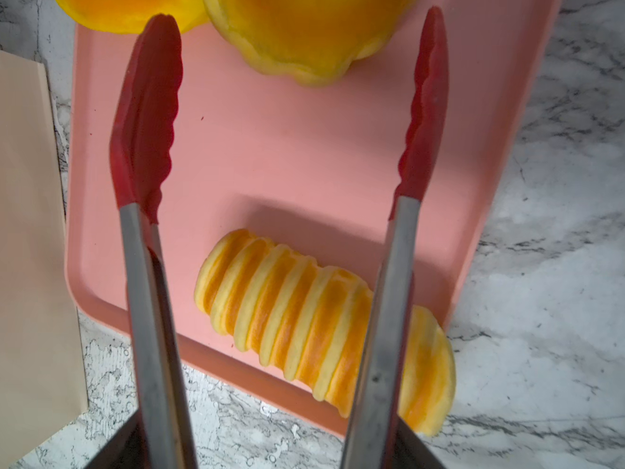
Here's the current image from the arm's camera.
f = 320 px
Counting only the direction the gripper points, the ridged striped roll is ahead of the jaw tips by 68 millimetres.
From the fingertips, the distance to the pink tray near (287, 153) comes to 139 millimetres.
Compared with the fingertips, the ridged striped roll sits off to the side by 14 millimetres to the right.
